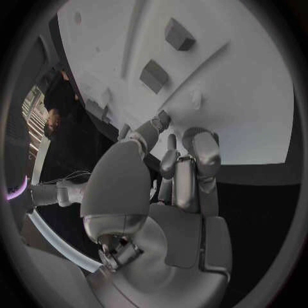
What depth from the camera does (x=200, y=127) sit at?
11.6cm

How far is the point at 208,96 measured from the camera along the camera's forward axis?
7.4 centimetres

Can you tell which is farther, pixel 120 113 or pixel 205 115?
pixel 120 113

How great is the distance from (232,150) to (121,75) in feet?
0.638

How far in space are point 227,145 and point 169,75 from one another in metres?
0.120

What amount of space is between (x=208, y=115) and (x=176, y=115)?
46 millimetres

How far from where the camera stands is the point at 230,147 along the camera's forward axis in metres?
0.109

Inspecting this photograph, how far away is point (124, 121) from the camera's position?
0.195 metres

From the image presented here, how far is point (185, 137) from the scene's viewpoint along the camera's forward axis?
141 mm

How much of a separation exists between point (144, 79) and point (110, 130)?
0.394 m

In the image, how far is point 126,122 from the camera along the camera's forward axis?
7.57 inches

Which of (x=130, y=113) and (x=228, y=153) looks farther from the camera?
(x=130, y=113)

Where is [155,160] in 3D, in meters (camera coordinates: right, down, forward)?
(0.002, 0.030, 0.459)

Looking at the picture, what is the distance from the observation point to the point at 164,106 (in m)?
0.119

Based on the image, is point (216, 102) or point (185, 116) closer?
point (216, 102)

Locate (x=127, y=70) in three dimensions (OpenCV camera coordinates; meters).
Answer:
(-0.037, -0.089, 0.091)

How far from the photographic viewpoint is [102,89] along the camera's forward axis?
0.128 metres
